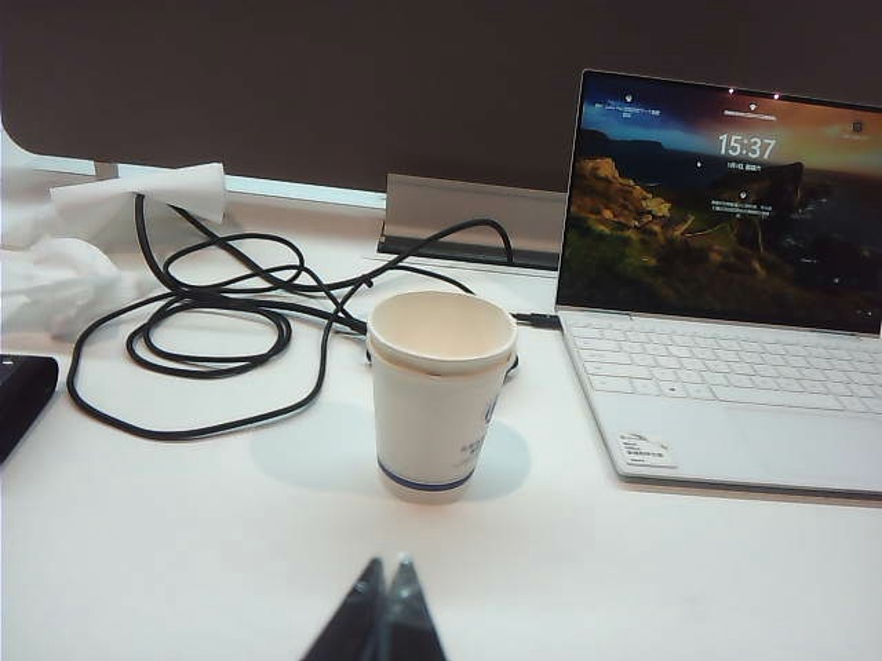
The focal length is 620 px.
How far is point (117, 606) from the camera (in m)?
0.257
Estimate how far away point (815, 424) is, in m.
0.423
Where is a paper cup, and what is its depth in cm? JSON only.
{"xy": [438, 393], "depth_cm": 28.4}
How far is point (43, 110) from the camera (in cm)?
67.8
